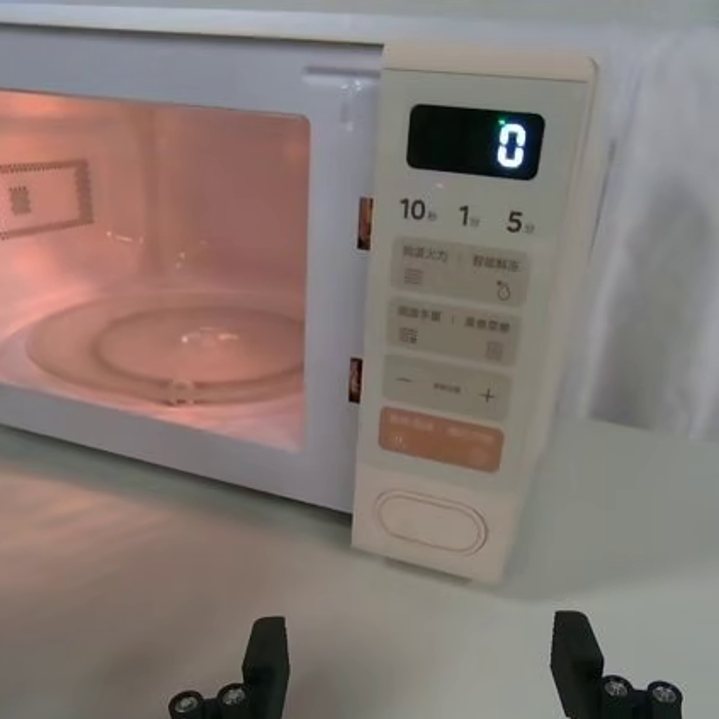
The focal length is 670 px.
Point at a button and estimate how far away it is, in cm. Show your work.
Pixel: (430, 524)
Edge pixels: (376, 507), (487, 538)
Apparent size = sqrt((487 - 376)^2 + (538 - 507)^2) = 115 px
Actual size: about 5.7 cm
Distance = focal length * actual size / apparent size = 670 * 5.7 / 115 = 33.2 cm
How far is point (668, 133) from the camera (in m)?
0.535
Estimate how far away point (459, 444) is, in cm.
31.0
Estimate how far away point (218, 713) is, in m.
0.147
